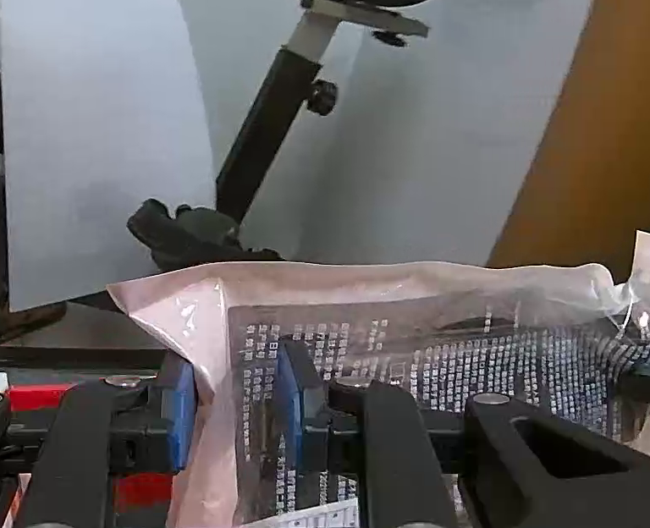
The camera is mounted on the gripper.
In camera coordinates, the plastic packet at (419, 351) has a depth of 182 millimetres.
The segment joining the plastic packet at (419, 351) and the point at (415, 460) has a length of 104 millimetres.
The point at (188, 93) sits 892 millimetres from the camera.
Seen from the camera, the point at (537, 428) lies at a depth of 90 millimetres.
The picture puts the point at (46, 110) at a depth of 712 millimetres.
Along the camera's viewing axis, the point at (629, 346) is 240 millimetres out.
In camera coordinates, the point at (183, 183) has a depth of 891 millimetres.
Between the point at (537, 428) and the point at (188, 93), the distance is 879 millimetres.
